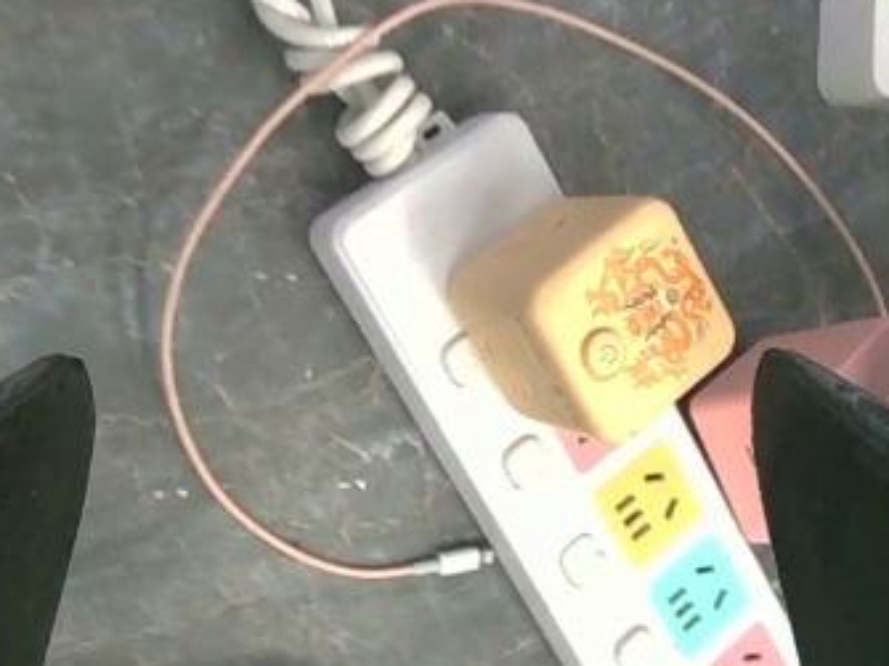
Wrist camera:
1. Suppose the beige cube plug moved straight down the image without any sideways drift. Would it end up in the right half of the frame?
Yes
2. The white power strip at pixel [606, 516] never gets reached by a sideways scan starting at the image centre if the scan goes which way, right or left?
Left
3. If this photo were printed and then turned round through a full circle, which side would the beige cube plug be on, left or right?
Right
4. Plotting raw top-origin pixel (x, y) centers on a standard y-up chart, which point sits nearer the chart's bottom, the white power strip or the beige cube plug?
The beige cube plug
